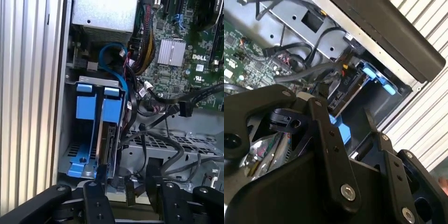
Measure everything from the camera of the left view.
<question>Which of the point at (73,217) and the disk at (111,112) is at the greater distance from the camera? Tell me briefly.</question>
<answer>the disk at (111,112)</answer>
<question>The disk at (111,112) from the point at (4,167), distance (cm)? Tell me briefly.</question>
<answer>~31.2 centimeters</answer>
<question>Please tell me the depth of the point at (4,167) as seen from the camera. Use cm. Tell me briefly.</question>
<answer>I'd estimate 38.6 centimeters.</answer>
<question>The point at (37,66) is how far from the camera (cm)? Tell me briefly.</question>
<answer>About 35.1 centimeters from the camera.</answer>
